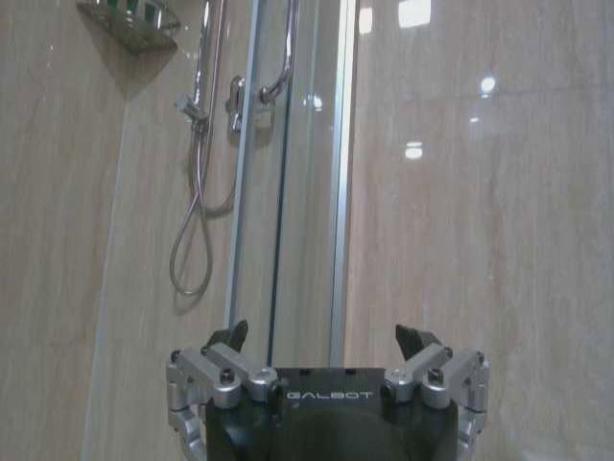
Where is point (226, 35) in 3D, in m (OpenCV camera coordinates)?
(-0.264, -0.470, 0.957)

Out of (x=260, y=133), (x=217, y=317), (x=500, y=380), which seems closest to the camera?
(x=260, y=133)

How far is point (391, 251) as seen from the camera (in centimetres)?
74.1

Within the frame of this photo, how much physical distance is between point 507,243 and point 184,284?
83.2 cm

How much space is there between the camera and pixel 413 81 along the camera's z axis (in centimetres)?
78.7

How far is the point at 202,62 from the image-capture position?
3.153 feet

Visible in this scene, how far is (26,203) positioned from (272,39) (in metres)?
0.793

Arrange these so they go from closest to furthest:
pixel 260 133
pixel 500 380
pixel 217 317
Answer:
pixel 260 133 < pixel 500 380 < pixel 217 317

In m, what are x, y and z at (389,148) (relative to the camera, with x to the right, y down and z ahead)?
(0.194, -0.166, 0.778)

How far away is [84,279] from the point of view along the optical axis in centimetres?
93.3

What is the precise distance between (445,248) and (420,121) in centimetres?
24.3

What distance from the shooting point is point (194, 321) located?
870mm

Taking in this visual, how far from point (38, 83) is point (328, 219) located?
841mm

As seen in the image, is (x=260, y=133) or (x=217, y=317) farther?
(x=217, y=317)

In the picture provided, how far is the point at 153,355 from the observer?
2.950 feet

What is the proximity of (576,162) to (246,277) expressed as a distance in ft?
2.322

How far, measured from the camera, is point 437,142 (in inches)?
29.23

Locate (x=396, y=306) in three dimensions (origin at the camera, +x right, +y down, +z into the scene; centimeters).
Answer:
(19.7, 12.3, 72.0)

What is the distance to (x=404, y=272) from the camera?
0.725 metres

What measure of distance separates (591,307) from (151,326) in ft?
3.547

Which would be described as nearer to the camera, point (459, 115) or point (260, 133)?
point (260, 133)

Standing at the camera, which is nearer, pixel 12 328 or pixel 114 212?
pixel 12 328

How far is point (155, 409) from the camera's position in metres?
0.869
